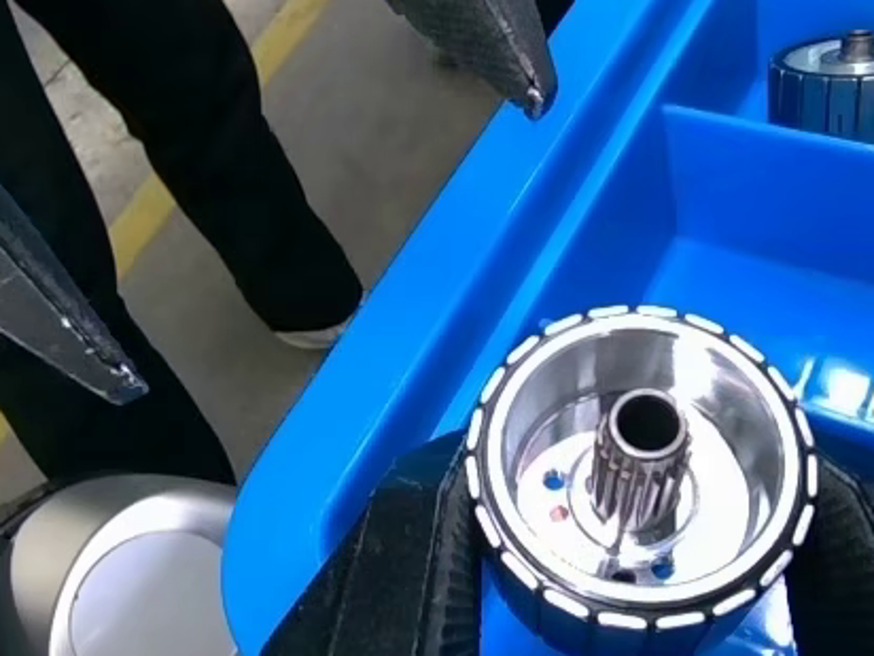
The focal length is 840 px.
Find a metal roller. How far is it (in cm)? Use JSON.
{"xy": [641, 470], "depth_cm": 8.1}
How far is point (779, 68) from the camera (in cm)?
16.3
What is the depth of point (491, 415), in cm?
8.5
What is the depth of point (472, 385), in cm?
12.2
